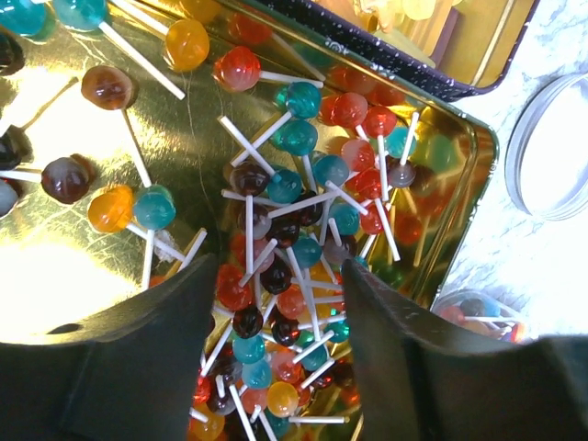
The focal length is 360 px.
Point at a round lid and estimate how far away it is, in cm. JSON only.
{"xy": [546, 167], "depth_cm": 21.5}
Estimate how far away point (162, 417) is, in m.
0.09
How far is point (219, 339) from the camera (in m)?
0.16
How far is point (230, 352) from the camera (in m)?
0.16
